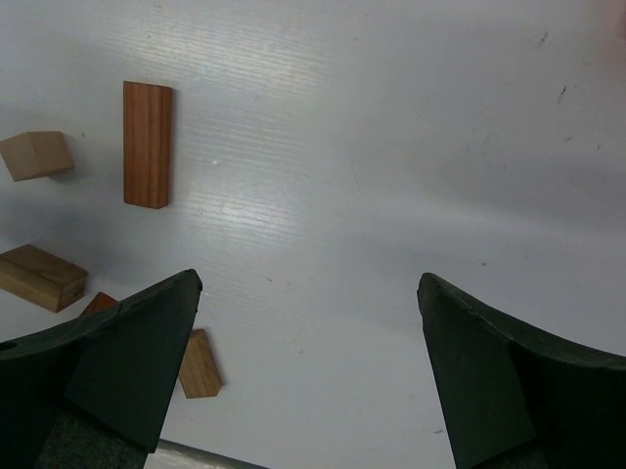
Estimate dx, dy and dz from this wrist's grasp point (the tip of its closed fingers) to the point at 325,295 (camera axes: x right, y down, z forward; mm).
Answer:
(9, 32, 157)

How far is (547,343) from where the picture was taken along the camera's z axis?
8.0 centimetres

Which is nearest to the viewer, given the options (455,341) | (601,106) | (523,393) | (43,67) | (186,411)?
(523,393)

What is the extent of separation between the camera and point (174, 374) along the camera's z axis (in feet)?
0.415

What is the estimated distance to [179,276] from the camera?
0.443 ft

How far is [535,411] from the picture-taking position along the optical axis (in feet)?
0.218

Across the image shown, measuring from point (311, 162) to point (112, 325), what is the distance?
0.205 m

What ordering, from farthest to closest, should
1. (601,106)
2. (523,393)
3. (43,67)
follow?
(43,67) → (601,106) → (523,393)

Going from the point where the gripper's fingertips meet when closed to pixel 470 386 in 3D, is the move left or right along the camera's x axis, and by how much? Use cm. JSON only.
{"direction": "right", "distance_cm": 4.3}

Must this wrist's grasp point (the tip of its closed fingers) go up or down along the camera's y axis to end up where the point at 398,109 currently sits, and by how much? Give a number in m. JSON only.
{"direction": "up", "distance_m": 0.102}

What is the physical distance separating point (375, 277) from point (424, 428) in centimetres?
14.5

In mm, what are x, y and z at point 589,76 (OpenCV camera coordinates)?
(168, -98, 238)

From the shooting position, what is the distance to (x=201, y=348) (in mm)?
323

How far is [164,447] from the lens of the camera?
14.81 inches

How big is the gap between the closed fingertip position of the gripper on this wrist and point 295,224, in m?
0.146

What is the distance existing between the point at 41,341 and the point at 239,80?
0.230 m

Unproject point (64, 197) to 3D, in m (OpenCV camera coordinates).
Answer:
(-0.213, -0.029, 0.315)

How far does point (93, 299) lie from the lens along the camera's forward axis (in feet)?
1.096

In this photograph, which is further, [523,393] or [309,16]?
[309,16]

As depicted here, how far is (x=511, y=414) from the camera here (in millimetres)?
75

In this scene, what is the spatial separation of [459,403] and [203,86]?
258 millimetres

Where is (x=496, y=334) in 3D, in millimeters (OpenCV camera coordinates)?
(39, 23, 85)

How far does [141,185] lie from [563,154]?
0.976ft

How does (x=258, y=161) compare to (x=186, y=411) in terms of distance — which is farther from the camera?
(x=186, y=411)

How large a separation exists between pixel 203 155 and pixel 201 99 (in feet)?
0.133

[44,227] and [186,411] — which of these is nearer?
[44,227]

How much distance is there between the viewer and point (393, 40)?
0.814 ft
